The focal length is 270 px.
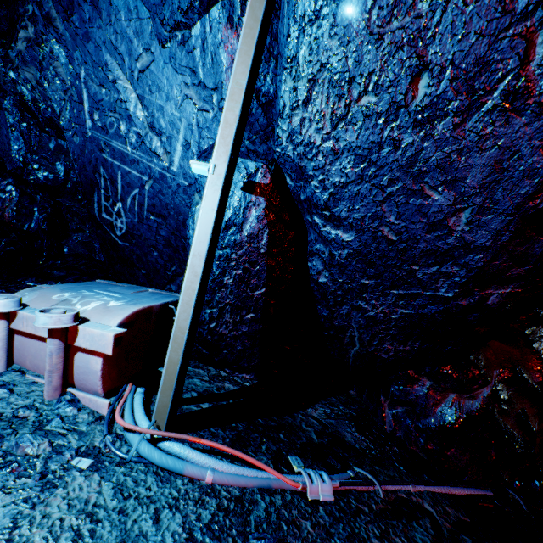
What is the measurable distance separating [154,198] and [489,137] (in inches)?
125

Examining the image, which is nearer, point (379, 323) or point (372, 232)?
point (372, 232)

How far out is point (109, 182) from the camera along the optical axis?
136 inches

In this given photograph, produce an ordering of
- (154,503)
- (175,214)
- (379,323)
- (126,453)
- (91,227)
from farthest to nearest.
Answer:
(91,227), (175,214), (379,323), (126,453), (154,503)

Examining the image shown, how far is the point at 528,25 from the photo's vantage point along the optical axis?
977mm

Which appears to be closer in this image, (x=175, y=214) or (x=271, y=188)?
(x=271, y=188)

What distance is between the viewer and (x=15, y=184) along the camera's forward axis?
495 centimetres

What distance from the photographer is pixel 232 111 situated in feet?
5.77

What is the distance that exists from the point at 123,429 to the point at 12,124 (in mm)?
5884

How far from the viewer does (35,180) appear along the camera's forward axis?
16.2 feet

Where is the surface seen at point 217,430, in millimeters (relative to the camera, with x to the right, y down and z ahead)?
(-438, 1294, 2209)

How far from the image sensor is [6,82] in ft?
13.2

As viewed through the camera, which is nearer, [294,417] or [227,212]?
[227,212]

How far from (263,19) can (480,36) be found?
1.29 m

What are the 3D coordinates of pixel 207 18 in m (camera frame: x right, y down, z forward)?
(-0.51, -2.00, 2.14)

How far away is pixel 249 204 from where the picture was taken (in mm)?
2422

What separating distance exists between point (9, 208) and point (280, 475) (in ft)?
20.4

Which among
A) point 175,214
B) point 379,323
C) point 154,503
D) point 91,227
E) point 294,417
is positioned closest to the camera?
point 154,503

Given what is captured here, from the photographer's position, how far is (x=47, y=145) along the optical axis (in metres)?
4.75

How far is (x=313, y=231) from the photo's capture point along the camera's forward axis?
7.32 ft

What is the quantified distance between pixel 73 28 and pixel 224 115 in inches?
88.1

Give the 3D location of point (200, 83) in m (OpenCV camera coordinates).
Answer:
(-0.64, -1.69, 2.45)

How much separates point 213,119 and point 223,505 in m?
2.97
